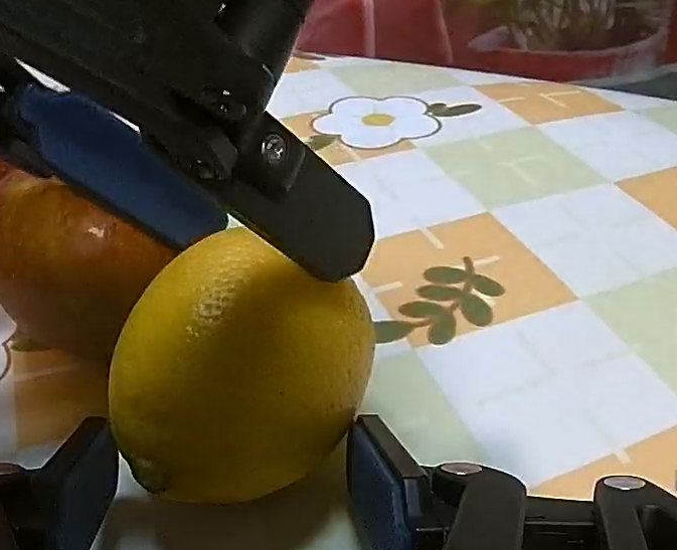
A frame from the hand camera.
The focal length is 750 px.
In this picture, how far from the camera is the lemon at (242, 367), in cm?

12.6 cm

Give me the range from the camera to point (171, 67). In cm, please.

8.5 cm

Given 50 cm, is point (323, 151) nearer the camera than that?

Yes

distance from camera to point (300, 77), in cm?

37.6 cm

